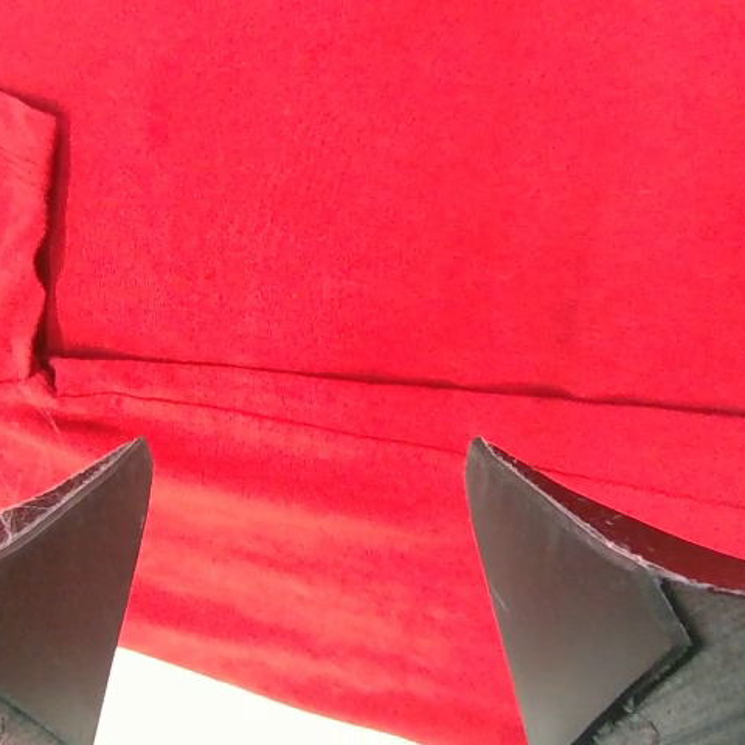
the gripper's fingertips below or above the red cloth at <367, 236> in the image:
below
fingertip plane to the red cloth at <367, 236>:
8.7cm
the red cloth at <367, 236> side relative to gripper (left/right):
right
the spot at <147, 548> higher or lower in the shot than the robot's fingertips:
lower
